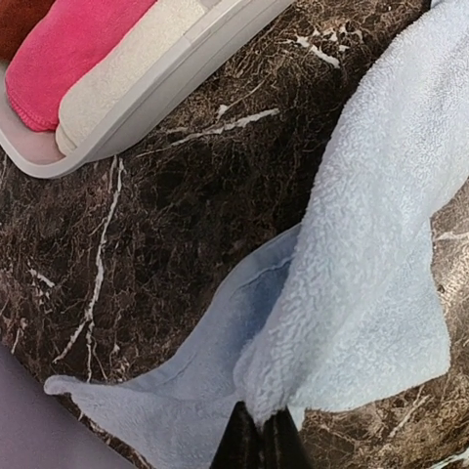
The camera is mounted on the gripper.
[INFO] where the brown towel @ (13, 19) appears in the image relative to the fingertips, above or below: above
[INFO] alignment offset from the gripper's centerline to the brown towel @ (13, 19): left 21.4 centimeters, up 18.0 centimeters
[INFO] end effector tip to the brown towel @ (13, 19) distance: 34.0 centimeters
